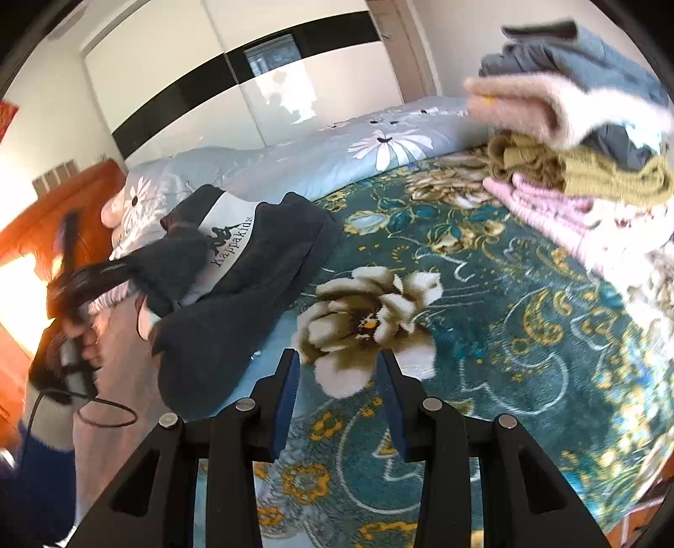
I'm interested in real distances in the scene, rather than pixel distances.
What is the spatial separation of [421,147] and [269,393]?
56.4 cm

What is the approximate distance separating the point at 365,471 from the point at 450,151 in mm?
610

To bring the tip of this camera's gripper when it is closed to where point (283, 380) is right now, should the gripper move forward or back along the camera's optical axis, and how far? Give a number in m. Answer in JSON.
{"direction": "back", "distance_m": 0.036}

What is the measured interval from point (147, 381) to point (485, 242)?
474 mm

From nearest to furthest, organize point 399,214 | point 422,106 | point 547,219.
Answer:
point 547,219
point 399,214
point 422,106

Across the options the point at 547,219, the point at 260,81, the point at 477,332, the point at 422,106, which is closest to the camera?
the point at 477,332

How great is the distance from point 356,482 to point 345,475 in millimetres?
10

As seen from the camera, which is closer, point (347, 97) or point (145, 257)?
point (145, 257)

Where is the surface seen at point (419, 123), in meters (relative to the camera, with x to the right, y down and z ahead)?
(0.230, -0.455, 0.575)

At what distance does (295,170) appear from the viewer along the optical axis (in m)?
0.594

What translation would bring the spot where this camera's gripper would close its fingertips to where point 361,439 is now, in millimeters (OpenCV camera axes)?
(18, 72, 35)

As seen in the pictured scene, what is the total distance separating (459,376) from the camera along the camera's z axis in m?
0.171

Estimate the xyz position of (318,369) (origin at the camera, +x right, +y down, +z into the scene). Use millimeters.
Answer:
(-15, 71, 223)

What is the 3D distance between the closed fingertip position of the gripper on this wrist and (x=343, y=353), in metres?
0.100

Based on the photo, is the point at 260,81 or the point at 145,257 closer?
the point at 145,257

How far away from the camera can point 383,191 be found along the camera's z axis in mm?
450

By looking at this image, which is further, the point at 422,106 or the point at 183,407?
the point at 422,106

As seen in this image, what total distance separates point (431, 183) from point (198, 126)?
171.6 cm

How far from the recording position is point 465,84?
21.8cm

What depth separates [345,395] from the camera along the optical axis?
196 mm

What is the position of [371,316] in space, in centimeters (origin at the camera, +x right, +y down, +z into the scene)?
(3.5, 2.6, 24.7)

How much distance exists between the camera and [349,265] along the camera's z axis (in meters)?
0.319

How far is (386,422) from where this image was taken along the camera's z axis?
6.59 inches

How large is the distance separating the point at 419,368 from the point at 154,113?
2113mm

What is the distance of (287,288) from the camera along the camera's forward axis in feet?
1.033

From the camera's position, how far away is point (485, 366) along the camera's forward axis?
167 millimetres

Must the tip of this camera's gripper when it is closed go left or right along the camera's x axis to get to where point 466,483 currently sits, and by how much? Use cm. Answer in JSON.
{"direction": "right", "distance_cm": 3.1}
